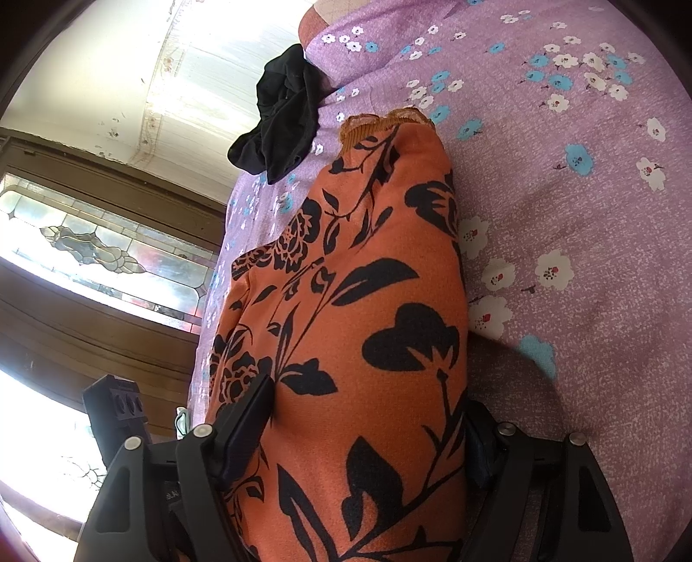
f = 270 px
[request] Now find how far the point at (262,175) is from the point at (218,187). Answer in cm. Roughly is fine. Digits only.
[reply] 67
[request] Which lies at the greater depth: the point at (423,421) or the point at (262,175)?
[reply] point at (262,175)
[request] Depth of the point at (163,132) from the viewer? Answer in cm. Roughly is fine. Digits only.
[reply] 71
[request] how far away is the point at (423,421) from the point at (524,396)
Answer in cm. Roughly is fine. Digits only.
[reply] 5
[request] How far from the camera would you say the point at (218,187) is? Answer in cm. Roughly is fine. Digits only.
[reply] 103
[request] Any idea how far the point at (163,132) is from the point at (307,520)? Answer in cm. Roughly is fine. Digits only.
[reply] 125
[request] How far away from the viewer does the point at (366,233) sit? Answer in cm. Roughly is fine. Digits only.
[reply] 14
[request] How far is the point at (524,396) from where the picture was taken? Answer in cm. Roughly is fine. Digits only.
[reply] 8
